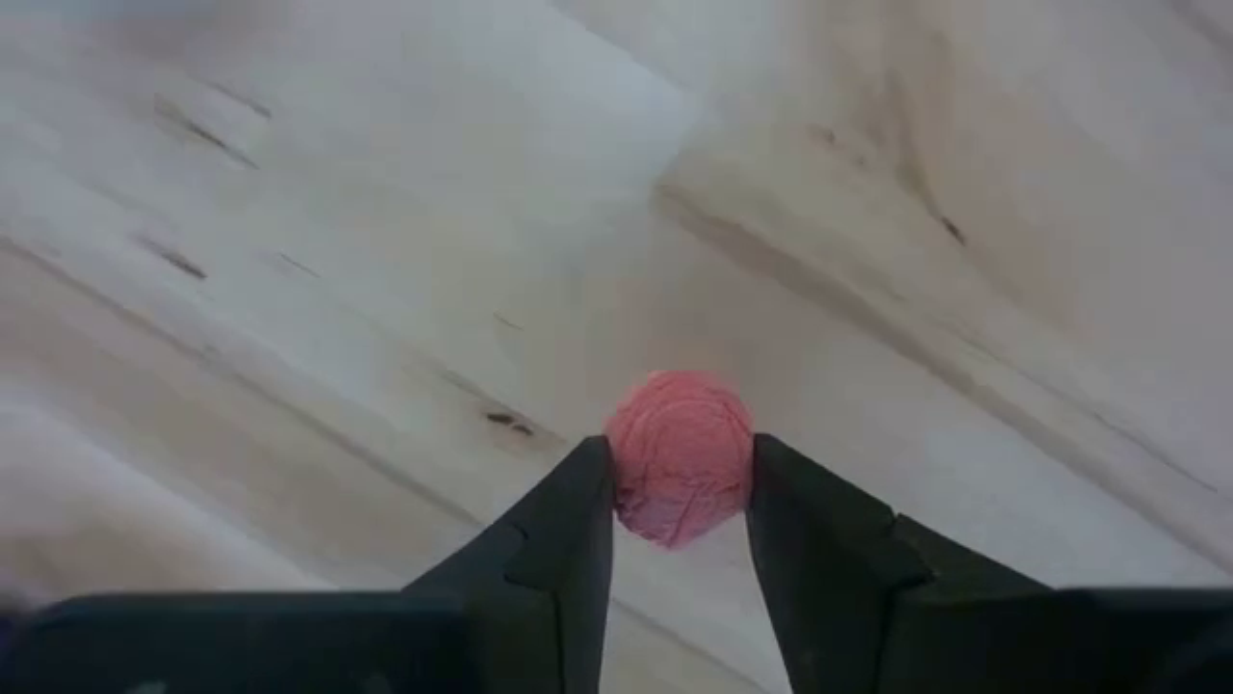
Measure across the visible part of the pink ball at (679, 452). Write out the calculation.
True span ≈ 2.9 cm
Edge pixels: (679, 373), (679, 546)
Span in the image = 546 - 373 = 173 px
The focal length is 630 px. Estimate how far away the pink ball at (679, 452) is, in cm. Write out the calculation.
Depth = focal length · true span / span in the image = 630 · 2.9 / 173 = 10.6 cm
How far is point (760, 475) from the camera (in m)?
0.09
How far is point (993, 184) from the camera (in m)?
0.12
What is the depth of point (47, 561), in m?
0.15
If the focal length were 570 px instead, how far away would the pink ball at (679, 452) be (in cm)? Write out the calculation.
Depth = focal length · true span / span in the image = 570 · 2.9 / 173 = 9.6 cm
